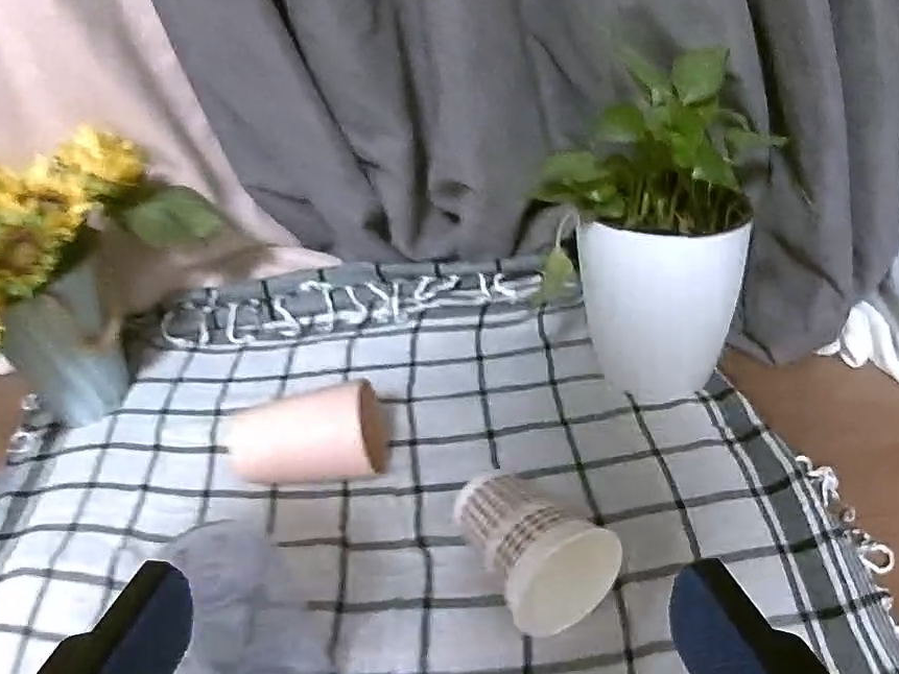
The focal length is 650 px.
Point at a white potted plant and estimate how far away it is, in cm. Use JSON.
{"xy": [662, 289], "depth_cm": 43.5}
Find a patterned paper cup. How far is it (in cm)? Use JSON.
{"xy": [537, 550], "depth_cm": 33.0}
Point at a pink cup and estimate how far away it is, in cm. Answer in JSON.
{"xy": [309, 446], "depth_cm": 44.6}
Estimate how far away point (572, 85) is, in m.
0.553
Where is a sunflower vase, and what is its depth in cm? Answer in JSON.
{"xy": [56, 320], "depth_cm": 50.6}
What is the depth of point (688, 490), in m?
0.424
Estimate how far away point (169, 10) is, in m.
0.504
